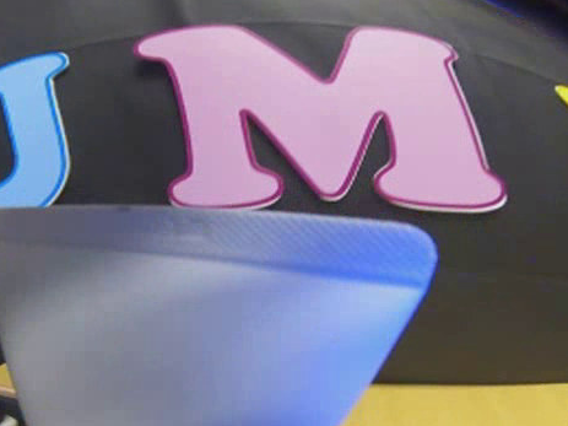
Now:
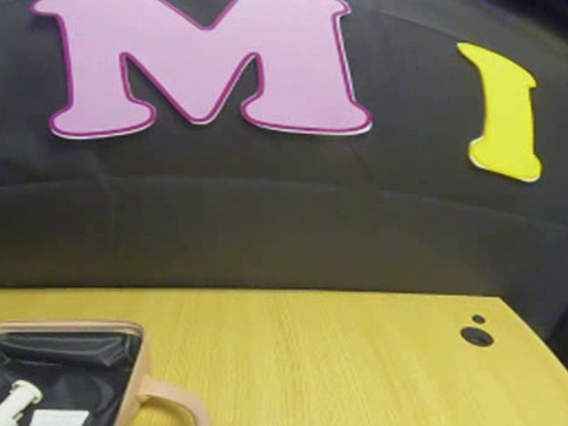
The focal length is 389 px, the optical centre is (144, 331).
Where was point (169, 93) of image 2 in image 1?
[297, 161]
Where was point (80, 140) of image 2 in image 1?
[202, 212]
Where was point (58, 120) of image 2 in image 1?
[178, 189]
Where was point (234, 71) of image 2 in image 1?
[364, 135]
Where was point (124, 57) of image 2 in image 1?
[244, 115]
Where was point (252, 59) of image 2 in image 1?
[379, 120]
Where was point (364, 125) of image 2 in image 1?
[500, 199]
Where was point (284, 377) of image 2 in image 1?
out of view
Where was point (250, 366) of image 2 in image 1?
out of view
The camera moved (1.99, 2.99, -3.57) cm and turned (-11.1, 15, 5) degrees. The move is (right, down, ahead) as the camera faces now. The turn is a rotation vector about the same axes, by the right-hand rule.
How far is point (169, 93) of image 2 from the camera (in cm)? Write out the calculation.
Match in image 1: (297, 161)
Lens distortion: too large to triangulate
Depth by eye ≈ 35.7 cm
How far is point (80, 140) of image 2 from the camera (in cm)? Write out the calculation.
Match in image 1: (202, 212)
Lens distortion: too large to triangulate
Depth by eye ≈ 40.3 cm
